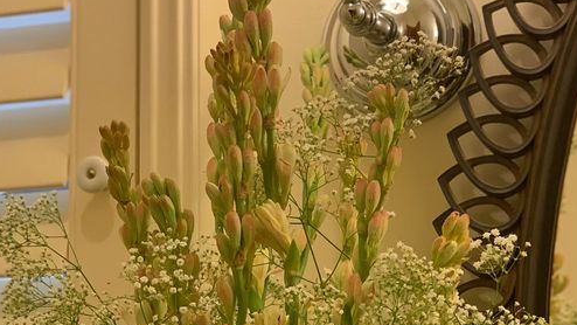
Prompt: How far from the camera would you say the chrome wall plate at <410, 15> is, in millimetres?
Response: 1540 millimetres

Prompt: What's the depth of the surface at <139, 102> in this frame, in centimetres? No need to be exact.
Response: 160 centimetres

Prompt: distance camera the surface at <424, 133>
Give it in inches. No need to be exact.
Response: 62 inches

